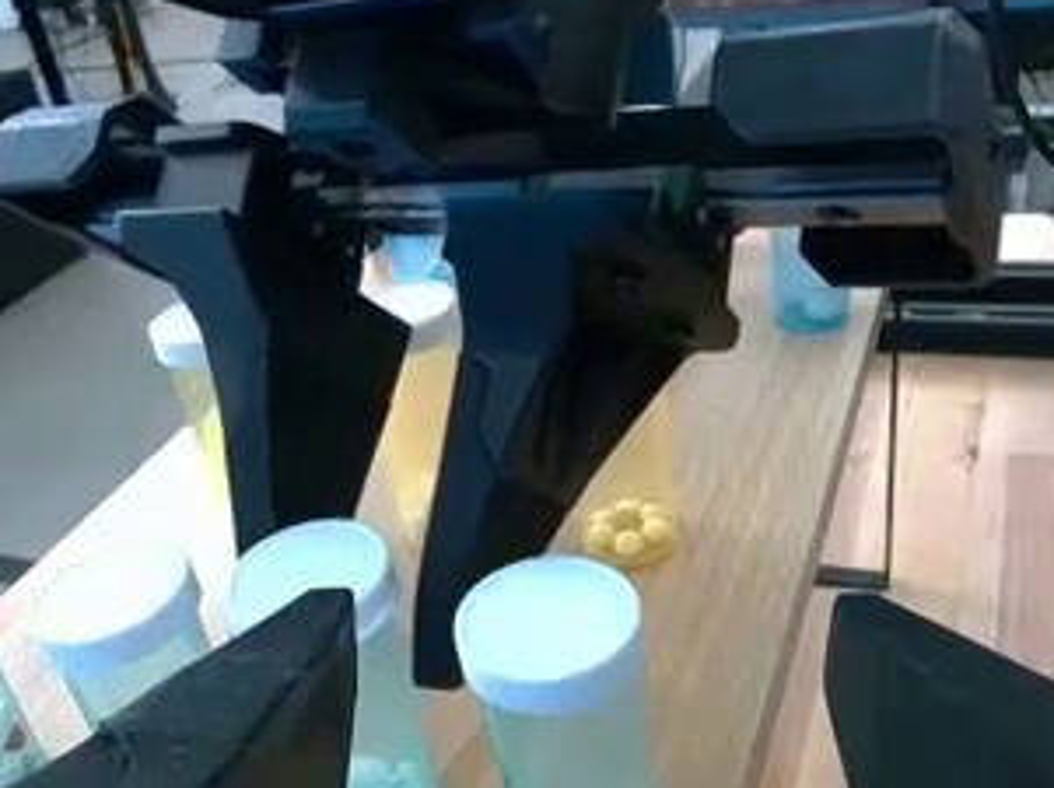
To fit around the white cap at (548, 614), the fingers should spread 0.025 m.
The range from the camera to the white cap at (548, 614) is 0.158 m.
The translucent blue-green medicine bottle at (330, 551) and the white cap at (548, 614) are 0.040 m apart.
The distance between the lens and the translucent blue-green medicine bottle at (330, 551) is 0.179 m.
